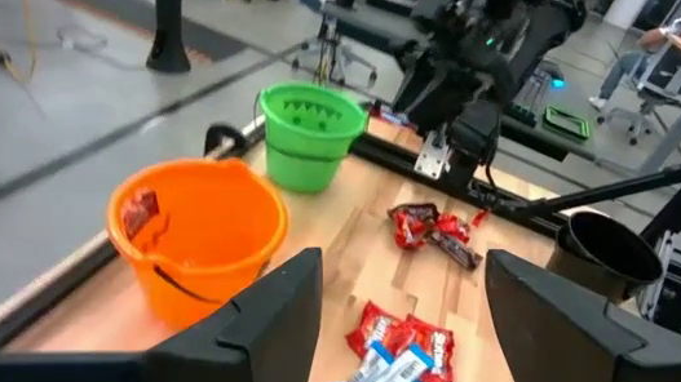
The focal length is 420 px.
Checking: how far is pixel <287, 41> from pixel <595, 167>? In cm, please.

Approx. 267 cm.

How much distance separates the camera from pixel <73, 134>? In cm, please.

Approx. 202 cm.

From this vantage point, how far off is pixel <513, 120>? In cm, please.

Approx. 101 cm.

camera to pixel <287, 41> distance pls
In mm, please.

Approx. 3610 mm.

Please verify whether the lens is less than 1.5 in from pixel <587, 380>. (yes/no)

No.

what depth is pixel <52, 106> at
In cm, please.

Approx. 215 cm.

